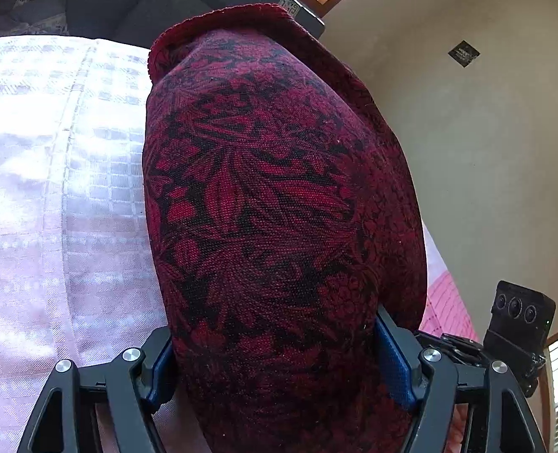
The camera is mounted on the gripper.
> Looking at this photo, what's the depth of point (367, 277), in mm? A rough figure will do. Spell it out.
eighty-nine millimetres
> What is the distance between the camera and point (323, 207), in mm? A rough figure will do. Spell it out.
eighty-three millimetres
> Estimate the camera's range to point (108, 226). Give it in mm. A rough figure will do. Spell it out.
one hundred twenty-two millimetres
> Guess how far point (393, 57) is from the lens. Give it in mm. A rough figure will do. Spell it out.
one thousand three hundred sixty-one millimetres
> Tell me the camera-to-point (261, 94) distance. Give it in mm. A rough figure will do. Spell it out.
eighty-five millimetres
